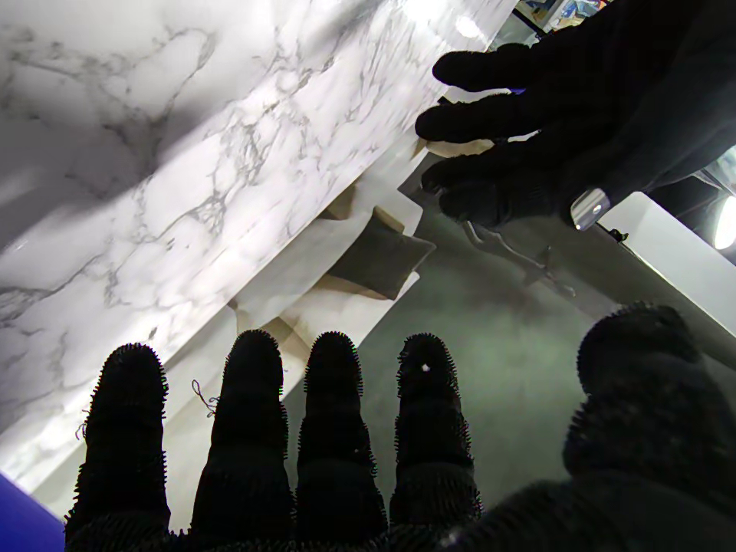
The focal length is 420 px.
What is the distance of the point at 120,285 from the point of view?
8.81 inches

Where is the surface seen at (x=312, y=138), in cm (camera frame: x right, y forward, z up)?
(-4.6, 33.7, 11.1)

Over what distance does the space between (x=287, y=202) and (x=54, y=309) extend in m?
0.245

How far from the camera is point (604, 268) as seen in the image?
1.149 meters

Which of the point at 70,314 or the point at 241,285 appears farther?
the point at 241,285

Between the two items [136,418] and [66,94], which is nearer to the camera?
[136,418]

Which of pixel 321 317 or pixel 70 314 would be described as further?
pixel 321 317

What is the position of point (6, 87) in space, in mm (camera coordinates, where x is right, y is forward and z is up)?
(-94, 100, 49)

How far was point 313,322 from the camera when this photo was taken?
2.533 ft

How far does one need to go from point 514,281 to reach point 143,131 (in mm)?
963

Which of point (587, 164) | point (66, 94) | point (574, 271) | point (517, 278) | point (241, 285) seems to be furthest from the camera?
point (574, 271)

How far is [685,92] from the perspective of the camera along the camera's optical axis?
6.51 inches

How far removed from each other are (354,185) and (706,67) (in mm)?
879

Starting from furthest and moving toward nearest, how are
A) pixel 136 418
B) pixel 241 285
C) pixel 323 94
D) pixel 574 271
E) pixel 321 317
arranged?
pixel 574 271
pixel 321 317
pixel 241 285
pixel 323 94
pixel 136 418

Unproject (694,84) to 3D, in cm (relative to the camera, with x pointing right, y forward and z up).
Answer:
(11.8, 16.4, 7.0)

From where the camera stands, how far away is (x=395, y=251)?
941 mm

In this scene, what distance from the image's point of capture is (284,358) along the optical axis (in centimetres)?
73.1

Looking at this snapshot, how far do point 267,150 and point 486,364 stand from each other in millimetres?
714

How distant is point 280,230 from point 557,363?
73.3 cm

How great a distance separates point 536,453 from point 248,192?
749 millimetres

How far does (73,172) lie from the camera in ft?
0.455

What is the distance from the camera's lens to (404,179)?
1085mm

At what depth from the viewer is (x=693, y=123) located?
0.166 meters
